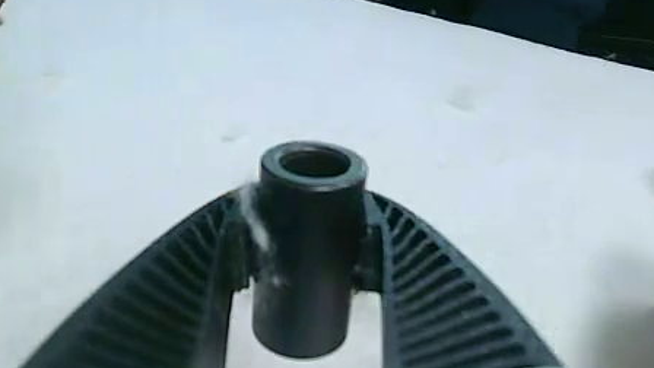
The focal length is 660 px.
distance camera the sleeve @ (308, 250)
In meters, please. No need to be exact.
about 0.12 m
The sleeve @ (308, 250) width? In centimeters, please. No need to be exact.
about 2 cm
